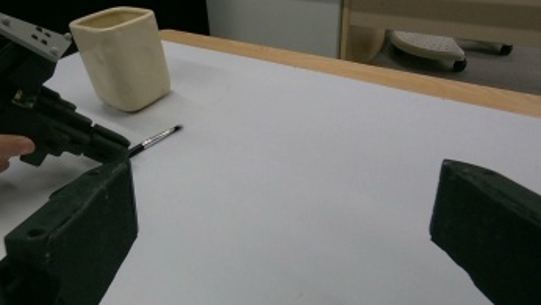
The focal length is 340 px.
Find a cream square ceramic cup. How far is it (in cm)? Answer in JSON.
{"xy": [116, 33], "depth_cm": 36.5}
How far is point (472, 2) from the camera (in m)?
1.169
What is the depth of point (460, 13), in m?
1.206
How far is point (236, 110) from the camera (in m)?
0.411
